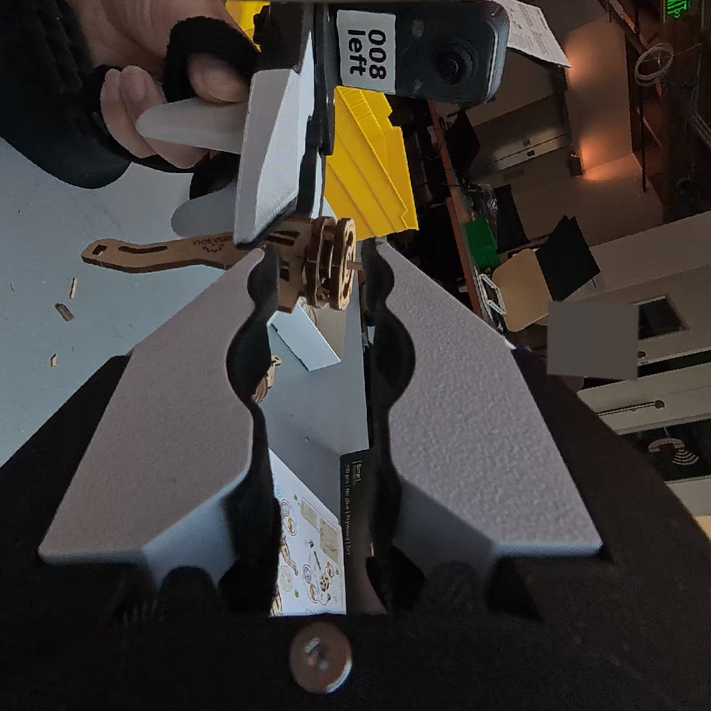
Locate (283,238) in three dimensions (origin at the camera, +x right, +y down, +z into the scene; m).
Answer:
(-0.022, -0.036, 0.152)

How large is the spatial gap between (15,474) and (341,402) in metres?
0.47

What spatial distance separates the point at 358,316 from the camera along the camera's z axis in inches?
26.02

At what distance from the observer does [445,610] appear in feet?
0.20

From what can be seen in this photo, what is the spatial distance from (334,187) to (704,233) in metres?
5.55

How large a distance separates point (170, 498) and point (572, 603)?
50 mm

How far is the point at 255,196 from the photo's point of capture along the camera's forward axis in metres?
0.14

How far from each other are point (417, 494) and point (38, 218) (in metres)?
0.26

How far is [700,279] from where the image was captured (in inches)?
187.52

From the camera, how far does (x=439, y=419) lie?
0.08 meters

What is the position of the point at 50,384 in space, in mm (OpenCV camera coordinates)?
(-141, 12, 237)

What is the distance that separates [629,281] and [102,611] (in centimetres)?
573.0

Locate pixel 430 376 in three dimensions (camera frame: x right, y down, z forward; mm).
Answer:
(13, 3, 91)

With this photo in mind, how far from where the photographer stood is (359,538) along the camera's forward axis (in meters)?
0.45

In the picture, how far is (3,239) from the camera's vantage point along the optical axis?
0.750 feet

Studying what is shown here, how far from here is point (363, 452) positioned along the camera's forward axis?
488 millimetres

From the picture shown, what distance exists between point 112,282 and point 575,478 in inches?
10.82

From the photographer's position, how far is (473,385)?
0.296 ft
